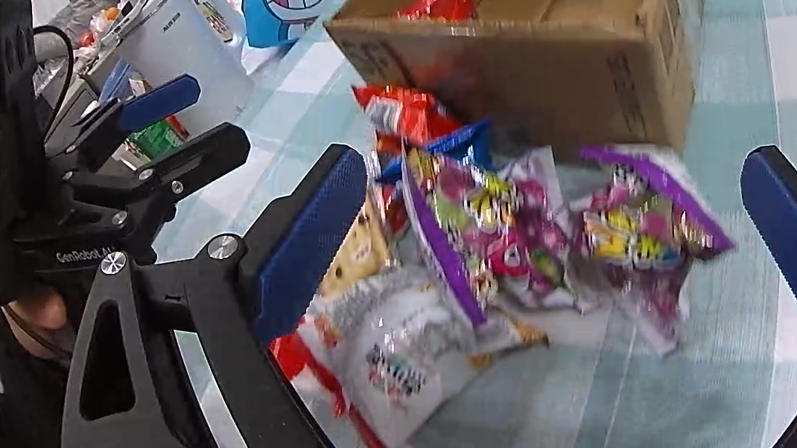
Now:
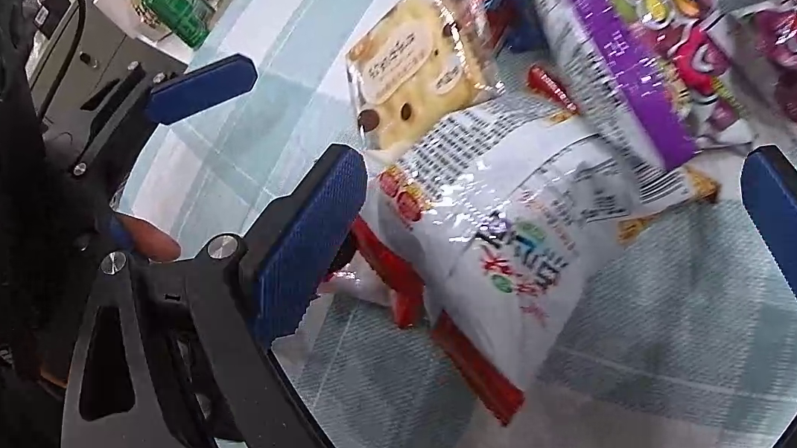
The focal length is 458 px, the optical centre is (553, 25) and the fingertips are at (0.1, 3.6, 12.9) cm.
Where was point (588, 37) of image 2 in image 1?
[428, 245]
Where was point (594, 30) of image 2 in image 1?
[431, 241]
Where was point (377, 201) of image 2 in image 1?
[314, 332]
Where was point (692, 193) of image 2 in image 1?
[519, 339]
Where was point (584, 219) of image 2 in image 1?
[439, 353]
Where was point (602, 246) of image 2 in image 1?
[456, 370]
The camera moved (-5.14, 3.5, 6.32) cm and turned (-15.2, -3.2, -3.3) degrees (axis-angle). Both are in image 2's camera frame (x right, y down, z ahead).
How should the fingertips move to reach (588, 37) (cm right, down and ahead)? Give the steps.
In image 1: (428, 245)
Lens distortion: too large to triangulate
Depth: about 11.0 cm
Right of the camera = (x - centre x) * depth / focal length = (588 - 553) * 11.0 / 458 = 0.8 cm
Down from the camera = (y - centre y) * depth / focal length = (37 - 25) * 11.0 / 458 = 0.3 cm
From the fingertips = (right, down, depth) - fingertips = (0.8, 0.3, 11.0) - (0.1, 3.6, 12.9) = (0.7, -3.3, -1.9) cm
Between the fingers? no
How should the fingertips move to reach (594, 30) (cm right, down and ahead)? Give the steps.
In image 1: (431, 241)
Lens distortion: too large to triangulate
Depth: about 11.0 cm
Right of the camera = (x - centre x) * depth / focal length = (594 - 553) * 11.0 / 458 = 1.0 cm
Down from the camera = (y - centre y) * depth / focal length = (30 - 25) * 11.0 / 458 = 0.1 cm
From the fingertips = (right, down, depth) - fingertips = (1.0, 0.1, 11.0) - (0.1, 3.6, 12.9) = (0.9, -3.5, -1.9) cm
Between the fingers? no
